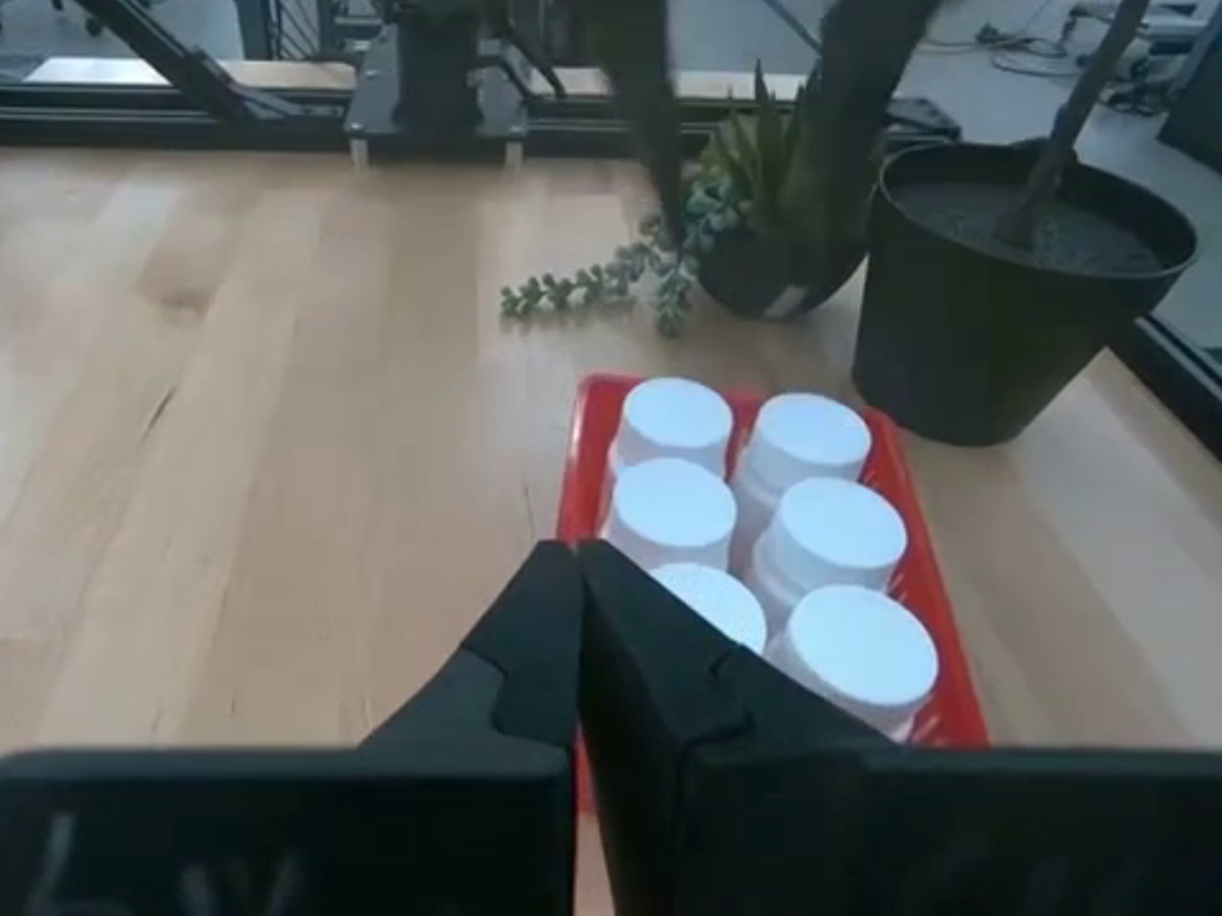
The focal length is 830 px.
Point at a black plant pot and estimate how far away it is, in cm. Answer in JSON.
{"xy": [1021, 292], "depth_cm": 31.0}
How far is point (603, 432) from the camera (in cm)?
30.2
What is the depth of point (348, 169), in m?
0.568
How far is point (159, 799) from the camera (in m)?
0.035
